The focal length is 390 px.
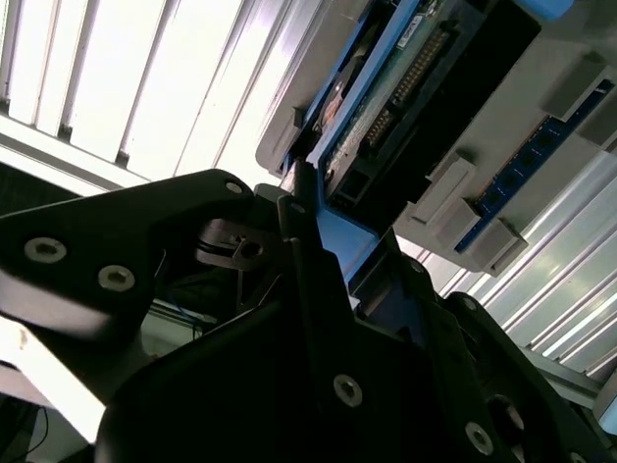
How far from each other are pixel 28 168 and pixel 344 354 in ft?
0.974

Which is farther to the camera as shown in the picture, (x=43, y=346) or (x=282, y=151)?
(x=282, y=151)

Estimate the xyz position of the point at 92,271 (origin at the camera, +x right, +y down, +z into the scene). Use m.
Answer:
(-0.037, 0.007, 0.066)

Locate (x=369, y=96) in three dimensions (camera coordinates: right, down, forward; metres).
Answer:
(0.019, -0.042, 0.121)

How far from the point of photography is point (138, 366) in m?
0.065

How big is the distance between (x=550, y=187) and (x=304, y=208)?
9.48 inches

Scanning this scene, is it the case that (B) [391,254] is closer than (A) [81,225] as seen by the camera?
No

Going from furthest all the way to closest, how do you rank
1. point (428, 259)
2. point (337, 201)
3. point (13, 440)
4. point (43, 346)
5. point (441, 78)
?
1. point (13, 440)
2. point (428, 259)
3. point (337, 201)
4. point (441, 78)
5. point (43, 346)

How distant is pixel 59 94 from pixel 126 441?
268 mm

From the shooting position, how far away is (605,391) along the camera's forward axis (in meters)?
0.383

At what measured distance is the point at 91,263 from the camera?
6.7 centimetres

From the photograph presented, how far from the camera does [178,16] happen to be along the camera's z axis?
0.226 metres

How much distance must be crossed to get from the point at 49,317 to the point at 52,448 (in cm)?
197.1

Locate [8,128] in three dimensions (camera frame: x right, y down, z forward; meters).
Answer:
(-0.204, -0.070, 0.259)

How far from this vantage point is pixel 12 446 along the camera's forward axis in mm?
1527

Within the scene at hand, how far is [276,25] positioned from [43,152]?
18.4 centimetres

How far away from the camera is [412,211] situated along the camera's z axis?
280 mm

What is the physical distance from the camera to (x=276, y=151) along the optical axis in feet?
0.849

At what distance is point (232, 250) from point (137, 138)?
197mm

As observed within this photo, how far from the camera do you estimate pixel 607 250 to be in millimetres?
317

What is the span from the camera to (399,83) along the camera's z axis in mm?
105

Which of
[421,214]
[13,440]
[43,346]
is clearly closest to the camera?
[43,346]

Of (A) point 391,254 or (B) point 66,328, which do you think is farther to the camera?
(A) point 391,254
